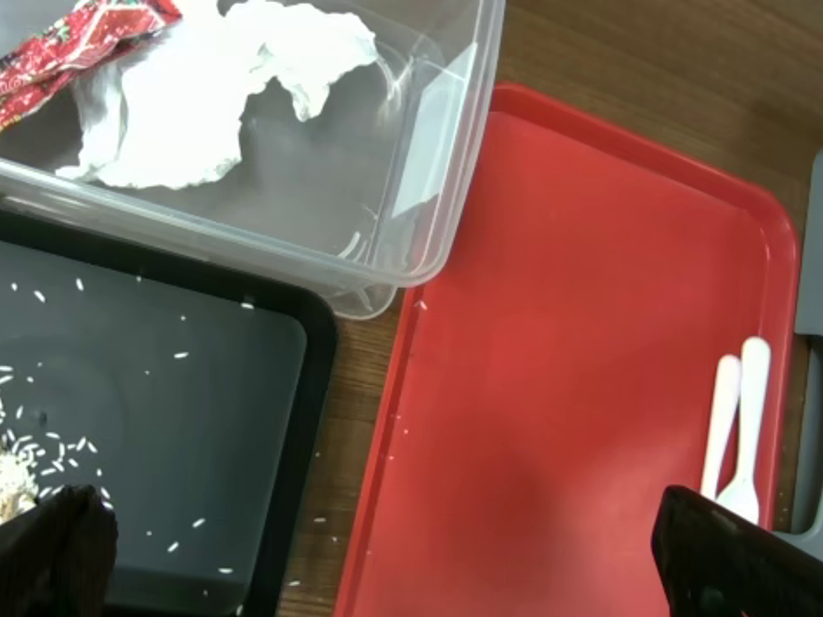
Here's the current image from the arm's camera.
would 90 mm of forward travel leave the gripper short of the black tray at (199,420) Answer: Yep.
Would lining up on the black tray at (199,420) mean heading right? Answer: Nope.
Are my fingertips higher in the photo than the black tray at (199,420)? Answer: Nope.
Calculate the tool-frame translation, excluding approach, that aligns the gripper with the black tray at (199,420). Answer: 99 mm left, then 112 mm down.
